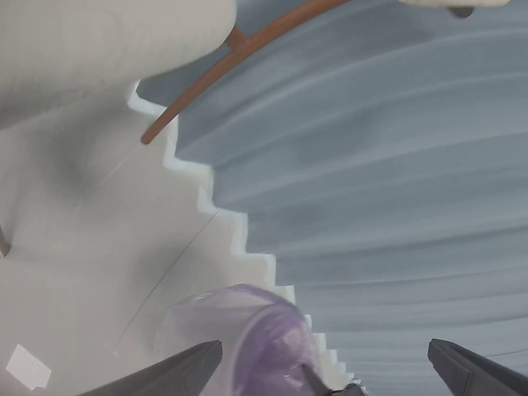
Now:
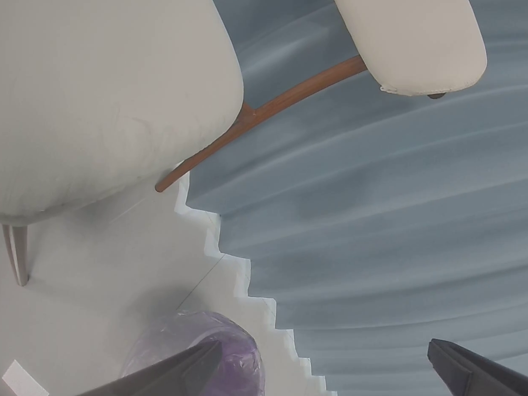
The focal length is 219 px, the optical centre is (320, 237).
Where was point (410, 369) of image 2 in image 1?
[409, 328]
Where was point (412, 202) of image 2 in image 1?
[425, 144]
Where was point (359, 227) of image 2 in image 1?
[365, 173]
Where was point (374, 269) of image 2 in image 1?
[380, 220]
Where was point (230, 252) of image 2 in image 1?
[225, 206]
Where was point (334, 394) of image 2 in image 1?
[333, 352]
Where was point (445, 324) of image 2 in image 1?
[448, 282]
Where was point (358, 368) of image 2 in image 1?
[359, 327]
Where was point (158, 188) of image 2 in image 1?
[145, 139]
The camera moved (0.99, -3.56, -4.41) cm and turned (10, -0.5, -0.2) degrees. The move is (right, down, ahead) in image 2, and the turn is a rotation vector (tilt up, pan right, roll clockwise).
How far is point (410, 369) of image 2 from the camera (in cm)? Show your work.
Same point in image 1: (409, 328)
Lens distortion: too large to triangulate
Depth by eye ≈ 86.0 cm
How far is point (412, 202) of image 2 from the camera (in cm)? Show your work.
Same point in image 1: (425, 144)
Lens distortion: too large to triangulate
Depth by eye ≈ 45.1 cm
